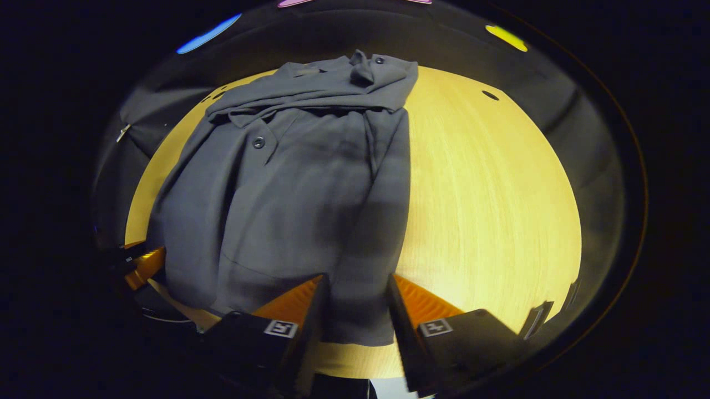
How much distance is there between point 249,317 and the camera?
2.41 inches

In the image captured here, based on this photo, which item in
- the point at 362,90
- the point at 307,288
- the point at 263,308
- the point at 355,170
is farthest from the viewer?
the point at 362,90

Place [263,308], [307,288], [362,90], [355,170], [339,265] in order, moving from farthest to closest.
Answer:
[362,90] > [355,170] > [339,265] > [307,288] > [263,308]

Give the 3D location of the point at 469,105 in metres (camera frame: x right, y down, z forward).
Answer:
(0.226, -0.225, 0.247)

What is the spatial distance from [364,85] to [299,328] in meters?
0.294

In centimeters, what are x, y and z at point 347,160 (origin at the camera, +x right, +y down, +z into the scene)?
(-0.8, -4.8, 16.8)

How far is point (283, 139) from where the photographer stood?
0.590 ft

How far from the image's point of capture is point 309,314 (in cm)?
8.1

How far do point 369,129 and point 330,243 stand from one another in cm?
14.1

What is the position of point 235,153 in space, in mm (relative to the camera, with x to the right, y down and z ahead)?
(-125, -59, 147)

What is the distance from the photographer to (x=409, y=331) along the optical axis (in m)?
0.066

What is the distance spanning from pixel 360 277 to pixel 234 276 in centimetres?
11.3

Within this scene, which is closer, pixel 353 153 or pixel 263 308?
pixel 263 308

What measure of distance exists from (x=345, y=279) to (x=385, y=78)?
0.880 ft

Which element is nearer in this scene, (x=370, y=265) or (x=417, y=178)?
(x=370, y=265)

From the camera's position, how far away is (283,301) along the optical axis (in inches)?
3.57

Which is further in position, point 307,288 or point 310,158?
point 310,158

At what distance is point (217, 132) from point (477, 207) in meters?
0.385

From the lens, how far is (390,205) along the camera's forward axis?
14.3 cm

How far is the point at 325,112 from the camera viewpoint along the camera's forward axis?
19.5 cm

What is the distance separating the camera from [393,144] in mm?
168

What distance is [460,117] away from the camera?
0.722 feet

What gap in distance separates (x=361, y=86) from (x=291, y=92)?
9.9 centimetres
